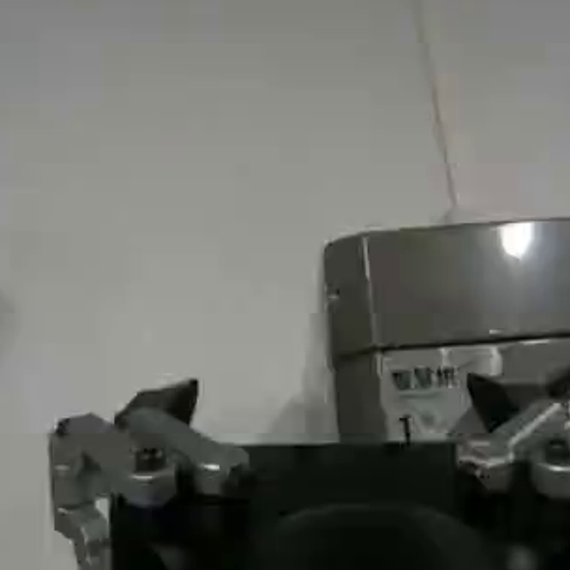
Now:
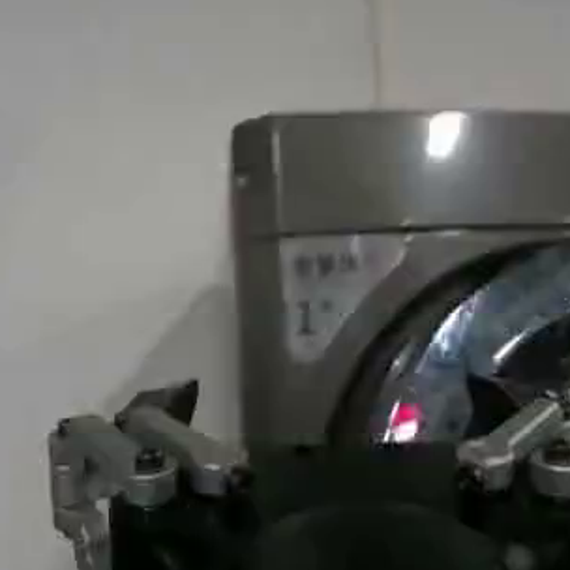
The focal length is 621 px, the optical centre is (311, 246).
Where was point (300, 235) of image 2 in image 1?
[394, 349]
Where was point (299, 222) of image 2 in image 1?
[390, 336]
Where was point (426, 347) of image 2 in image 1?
hidden
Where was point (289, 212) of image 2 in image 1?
[382, 326]
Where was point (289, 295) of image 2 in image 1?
[390, 409]
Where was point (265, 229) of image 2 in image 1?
[358, 346]
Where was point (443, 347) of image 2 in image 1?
hidden
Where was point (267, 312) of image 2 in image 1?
[363, 427]
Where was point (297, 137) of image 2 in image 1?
[382, 253]
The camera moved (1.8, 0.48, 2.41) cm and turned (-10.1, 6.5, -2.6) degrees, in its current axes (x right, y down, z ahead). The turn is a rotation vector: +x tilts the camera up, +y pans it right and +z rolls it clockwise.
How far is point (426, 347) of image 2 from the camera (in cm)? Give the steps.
Same point in image 1: hidden, so can't triangulate
Depth: about 57.8 cm
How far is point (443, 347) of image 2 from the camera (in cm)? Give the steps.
Same point in image 1: hidden, so can't triangulate
Depth: about 58.2 cm
